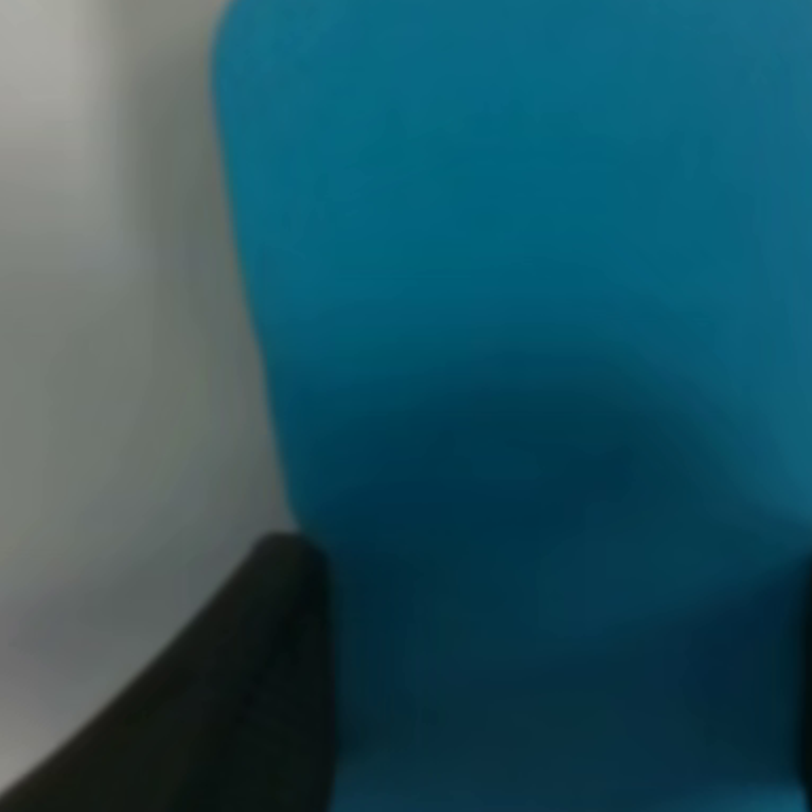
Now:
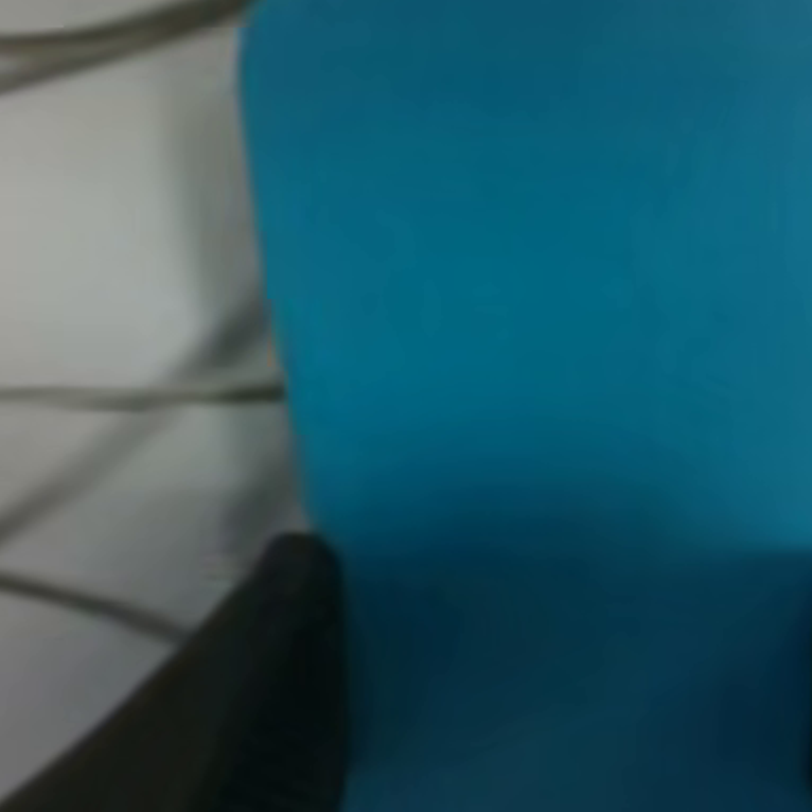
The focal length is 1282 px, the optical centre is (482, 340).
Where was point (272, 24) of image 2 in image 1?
moved
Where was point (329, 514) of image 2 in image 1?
moved
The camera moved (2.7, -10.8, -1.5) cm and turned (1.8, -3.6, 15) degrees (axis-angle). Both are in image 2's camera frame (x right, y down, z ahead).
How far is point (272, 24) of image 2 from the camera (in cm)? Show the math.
In image 1: it moved, so can't triangulate
Depth ≈ 10.6 cm
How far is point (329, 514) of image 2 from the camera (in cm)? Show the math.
In image 1: it moved, so can't triangulate
Depth ≈ 11.3 cm
